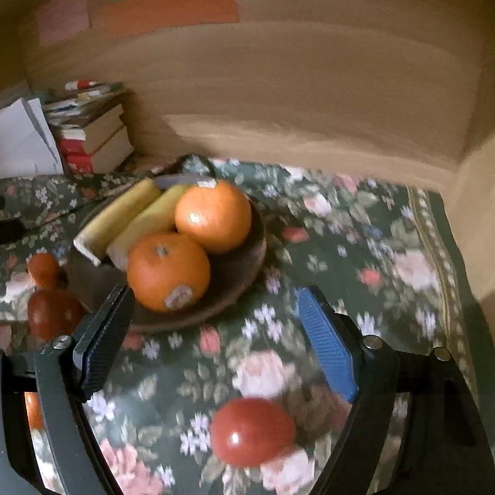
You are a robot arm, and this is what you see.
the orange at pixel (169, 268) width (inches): 2.4
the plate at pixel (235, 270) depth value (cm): 21.8
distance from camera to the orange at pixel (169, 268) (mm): 176
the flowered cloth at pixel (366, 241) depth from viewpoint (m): 0.244
